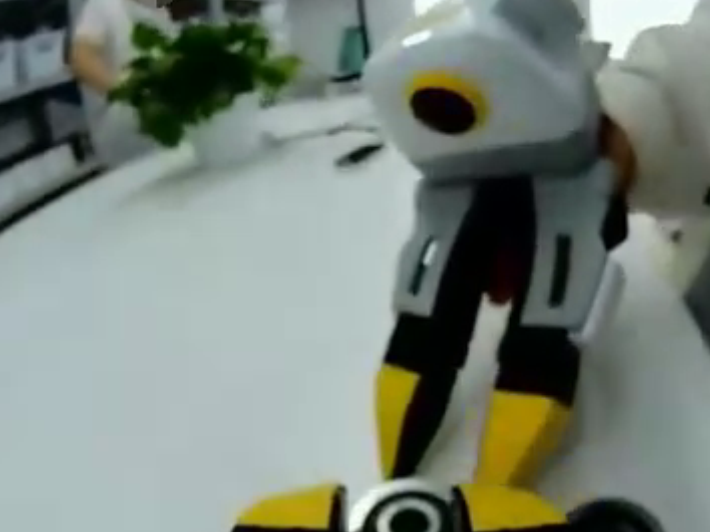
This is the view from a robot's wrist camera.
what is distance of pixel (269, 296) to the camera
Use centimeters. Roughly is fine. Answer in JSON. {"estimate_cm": 30}
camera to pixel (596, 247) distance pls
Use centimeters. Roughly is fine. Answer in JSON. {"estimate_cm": 12}
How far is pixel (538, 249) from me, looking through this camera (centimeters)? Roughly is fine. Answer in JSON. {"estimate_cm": 14}
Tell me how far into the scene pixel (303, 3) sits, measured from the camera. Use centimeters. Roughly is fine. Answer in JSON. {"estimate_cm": 434}
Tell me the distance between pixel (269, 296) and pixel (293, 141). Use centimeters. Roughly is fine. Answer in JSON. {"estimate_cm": 64}
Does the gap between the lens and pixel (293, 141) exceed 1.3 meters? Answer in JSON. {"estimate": false}
